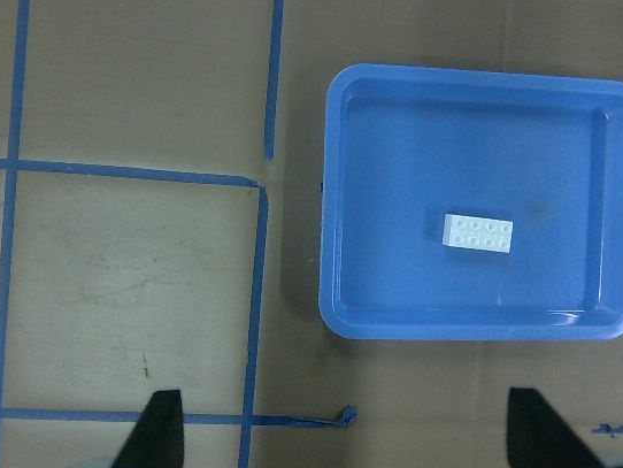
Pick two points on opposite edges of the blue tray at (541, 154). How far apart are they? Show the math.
Real size ≈ 26.4 cm
Edge pixels: (478, 338), (488, 73)
Size in the image = sqrt((488 - 478)^2 + (338 - 73)^2) = 265 px
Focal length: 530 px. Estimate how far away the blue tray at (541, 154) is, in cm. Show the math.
Distance from the camera = focal length * real size / size in the image = 530 * 26.4 / 265 = 52.8 cm
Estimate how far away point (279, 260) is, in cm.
53.8
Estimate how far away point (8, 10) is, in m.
0.504
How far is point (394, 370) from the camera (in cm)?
55.3
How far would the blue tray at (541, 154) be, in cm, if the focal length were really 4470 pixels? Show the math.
Distance from the camera = focal length * real size / size in the image = 4470 * 26.4 / 265 = 445.3 cm
